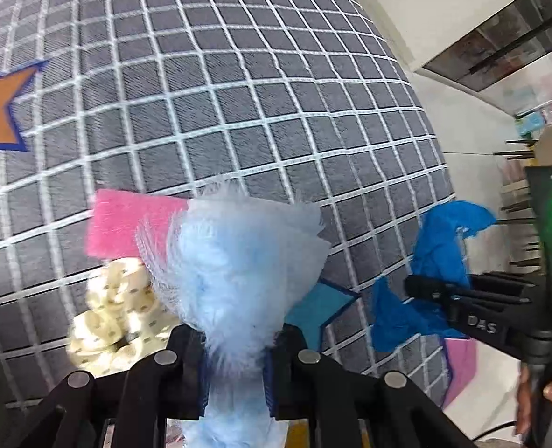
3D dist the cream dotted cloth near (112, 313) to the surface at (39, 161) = 5.5 inches
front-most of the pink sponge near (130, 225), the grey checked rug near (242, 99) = the pink sponge
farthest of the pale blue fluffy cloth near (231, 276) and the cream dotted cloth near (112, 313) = the cream dotted cloth
